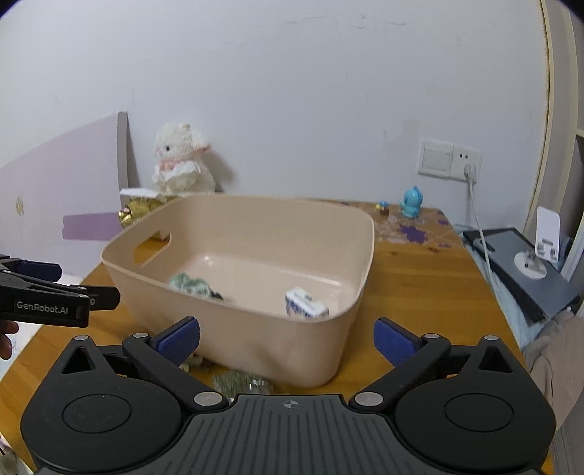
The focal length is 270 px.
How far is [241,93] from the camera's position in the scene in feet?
1.84

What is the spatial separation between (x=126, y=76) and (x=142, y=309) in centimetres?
70.2

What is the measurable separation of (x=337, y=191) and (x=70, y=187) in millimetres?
860

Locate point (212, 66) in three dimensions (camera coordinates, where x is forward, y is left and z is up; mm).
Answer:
(527, 191, 463)

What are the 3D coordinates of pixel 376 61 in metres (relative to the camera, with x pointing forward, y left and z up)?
(0.472, -0.191, 0.437)

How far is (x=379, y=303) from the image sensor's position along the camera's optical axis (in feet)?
1.19

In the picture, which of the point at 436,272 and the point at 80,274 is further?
the point at 80,274

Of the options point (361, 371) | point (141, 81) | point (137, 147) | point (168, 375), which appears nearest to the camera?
point (168, 375)

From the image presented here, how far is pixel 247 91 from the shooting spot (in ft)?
1.83

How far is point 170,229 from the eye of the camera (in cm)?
39.2

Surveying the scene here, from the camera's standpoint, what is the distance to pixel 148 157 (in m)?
0.68

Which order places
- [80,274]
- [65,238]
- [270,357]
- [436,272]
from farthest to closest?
[80,274], [65,238], [436,272], [270,357]

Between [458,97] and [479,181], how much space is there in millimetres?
229

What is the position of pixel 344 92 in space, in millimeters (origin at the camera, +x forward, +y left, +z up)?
(529, -120, 372)

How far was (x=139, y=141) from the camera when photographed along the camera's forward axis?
0.66 meters

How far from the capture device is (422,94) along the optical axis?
19.40 inches

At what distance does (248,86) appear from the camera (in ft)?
1.80

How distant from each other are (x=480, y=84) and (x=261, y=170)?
0.61 meters

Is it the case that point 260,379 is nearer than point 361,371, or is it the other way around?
point 260,379

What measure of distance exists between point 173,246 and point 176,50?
53.1 cm

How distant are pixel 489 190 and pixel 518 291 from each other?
302 millimetres

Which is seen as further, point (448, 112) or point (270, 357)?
point (448, 112)

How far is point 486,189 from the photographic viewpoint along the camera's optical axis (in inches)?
22.72
